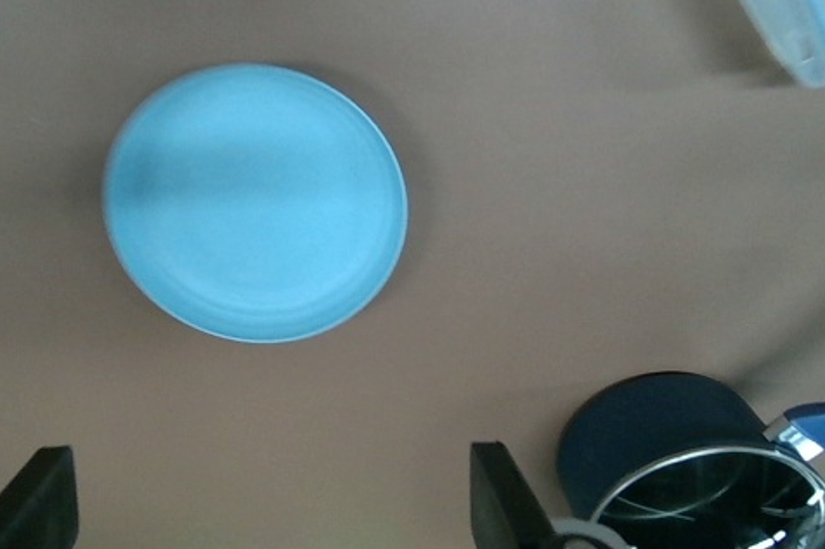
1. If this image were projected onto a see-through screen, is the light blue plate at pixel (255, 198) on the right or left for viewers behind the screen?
Right.
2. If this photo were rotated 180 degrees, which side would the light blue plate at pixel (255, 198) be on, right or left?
Right.
